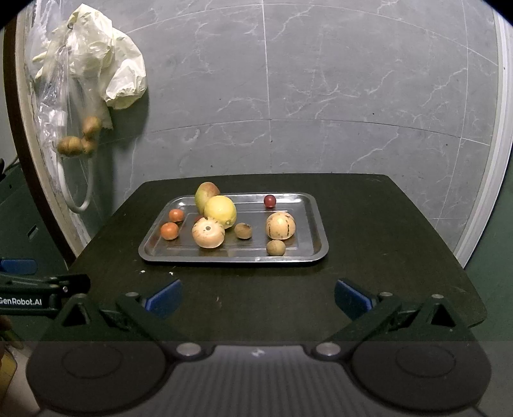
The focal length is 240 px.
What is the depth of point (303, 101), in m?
0.543
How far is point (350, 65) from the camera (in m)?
0.481
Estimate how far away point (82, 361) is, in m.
0.038
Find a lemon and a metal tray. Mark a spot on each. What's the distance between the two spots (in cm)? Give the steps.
Lemon: pixel (220, 207), depth ~ 39.8 cm
Metal tray: pixel (307, 245), depth ~ 37.1 cm
Difference in the image plane ~ 15.6 cm
Depth difference = 39.8 - 37.1 = 2.7 cm
Total distance = sqrt(difference in the image plane**2 + depth difference**2) = sqrt(15.6**2 + 2.7**2) = 15.8 cm
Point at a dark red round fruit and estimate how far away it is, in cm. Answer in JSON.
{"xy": [269, 200], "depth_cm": 46.7}
